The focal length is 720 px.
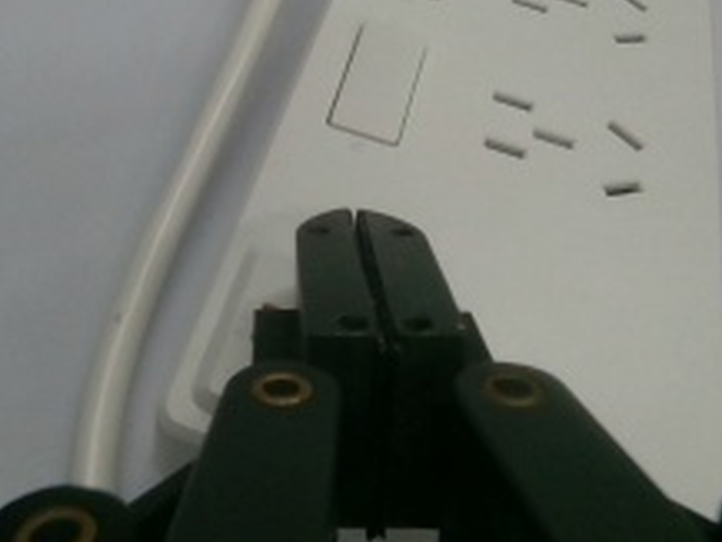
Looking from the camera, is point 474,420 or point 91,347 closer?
point 474,420

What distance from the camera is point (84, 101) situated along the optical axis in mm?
153

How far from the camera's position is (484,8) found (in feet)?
0.526

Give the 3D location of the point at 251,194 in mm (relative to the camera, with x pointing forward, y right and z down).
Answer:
(120, -19, -13)

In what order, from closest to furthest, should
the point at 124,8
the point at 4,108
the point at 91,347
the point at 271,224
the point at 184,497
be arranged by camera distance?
the point at 184,497 < the point at 271,224 < the point at 91,347 < the point at 4,108 < the point at 124,8

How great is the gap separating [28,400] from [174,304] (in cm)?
3.1

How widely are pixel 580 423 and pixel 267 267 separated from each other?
0.045 m

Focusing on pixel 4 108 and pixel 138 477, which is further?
pixel 4 108

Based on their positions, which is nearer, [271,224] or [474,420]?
[474,420]

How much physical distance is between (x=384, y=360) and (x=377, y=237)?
22 mm

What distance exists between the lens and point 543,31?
161 mm

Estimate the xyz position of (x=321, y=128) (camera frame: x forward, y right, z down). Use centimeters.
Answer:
(13.3, -0.8, -2.7)

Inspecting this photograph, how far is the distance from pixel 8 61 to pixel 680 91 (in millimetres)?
148

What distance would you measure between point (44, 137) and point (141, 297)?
1.85 inches

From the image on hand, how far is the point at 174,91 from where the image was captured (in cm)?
16.0

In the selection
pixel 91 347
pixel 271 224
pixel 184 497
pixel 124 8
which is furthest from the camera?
pixel 124 8

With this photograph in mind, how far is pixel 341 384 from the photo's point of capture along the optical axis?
7.7 cm

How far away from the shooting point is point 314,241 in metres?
0.094

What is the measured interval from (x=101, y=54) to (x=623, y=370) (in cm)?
12.8

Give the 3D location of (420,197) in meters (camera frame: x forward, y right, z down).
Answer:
(0.130, 0.010, -0.013)

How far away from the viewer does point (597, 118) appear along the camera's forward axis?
150 mm

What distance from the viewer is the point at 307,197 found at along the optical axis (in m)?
0.123

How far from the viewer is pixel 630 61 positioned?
0.162 metres
